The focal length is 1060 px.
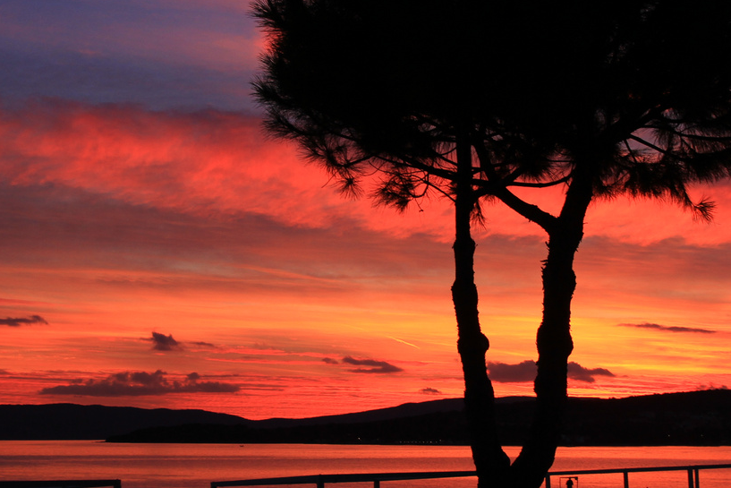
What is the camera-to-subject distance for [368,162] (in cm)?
849

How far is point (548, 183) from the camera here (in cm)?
812

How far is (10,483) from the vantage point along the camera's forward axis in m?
8.19

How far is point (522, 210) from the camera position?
8.04 metres

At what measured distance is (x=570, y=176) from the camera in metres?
7.91

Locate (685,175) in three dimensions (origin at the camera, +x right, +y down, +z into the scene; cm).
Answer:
(261, -56, 850)

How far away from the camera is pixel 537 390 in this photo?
25.2ft

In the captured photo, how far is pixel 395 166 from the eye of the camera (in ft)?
28.0

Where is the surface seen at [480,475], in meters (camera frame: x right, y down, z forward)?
(0.83, 1.66, 7.58)

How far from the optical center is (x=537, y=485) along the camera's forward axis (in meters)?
7.49

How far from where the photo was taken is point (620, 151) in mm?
8210
